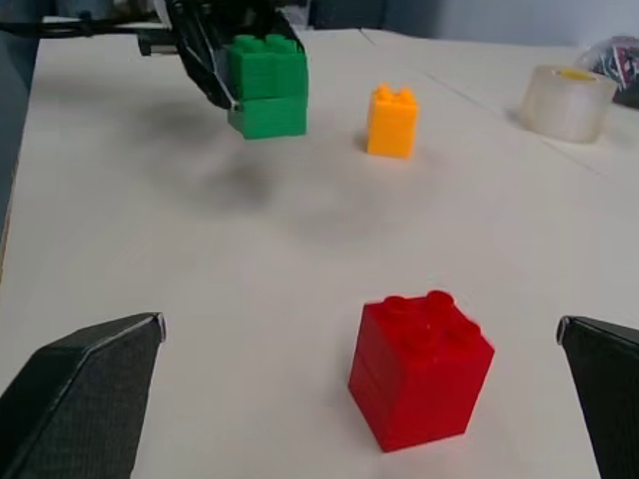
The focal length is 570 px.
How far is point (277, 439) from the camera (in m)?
0.18
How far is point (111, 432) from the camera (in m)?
0.08
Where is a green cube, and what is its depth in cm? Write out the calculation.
Pixel: (269, 118)
Endpoints: (229, 121), (305, 115)
Span in the image = √((305 - 229)² + (121 - 115)²) = 76 px
True span ≈ 3.8 cm
Distance = focal length · true span / span in the image = 570 · 3.8 / 76 = 28.5 cm
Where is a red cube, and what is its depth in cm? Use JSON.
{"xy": [423, 357], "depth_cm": 16.3}
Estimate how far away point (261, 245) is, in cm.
28.0
